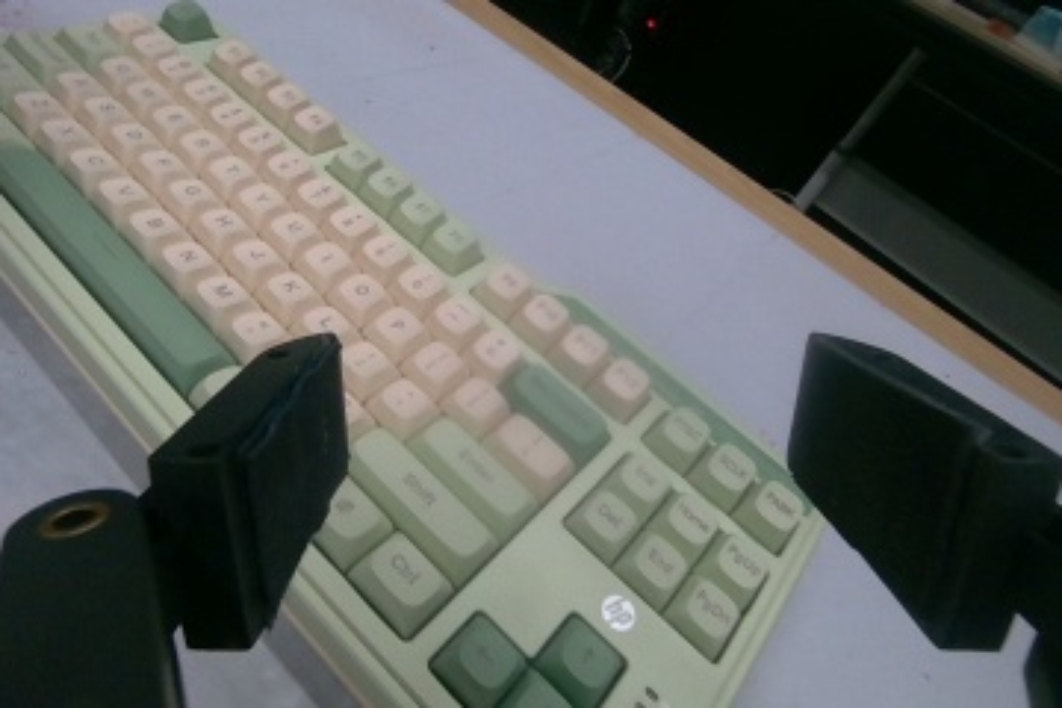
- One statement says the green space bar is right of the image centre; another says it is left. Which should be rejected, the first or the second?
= the first
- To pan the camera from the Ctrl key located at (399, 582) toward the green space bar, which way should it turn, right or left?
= left
